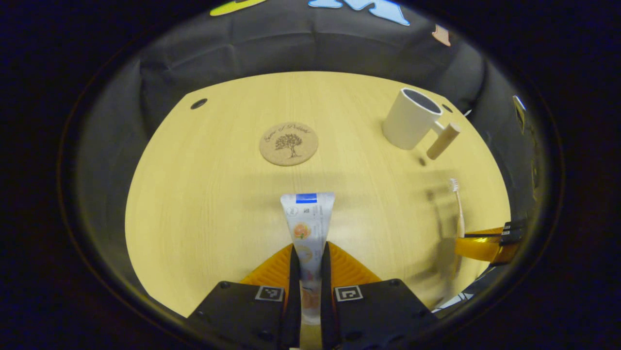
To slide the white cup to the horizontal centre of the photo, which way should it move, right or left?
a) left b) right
a
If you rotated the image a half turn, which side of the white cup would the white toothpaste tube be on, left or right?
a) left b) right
b
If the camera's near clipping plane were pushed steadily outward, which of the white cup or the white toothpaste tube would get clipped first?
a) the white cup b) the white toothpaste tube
b
